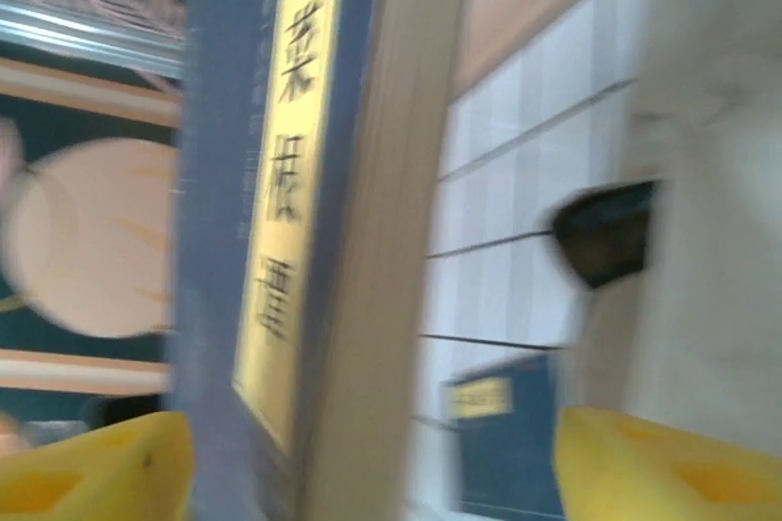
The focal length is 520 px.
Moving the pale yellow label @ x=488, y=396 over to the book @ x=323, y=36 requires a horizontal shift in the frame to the left.
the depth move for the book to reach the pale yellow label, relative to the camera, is farther
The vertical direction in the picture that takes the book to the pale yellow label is down.
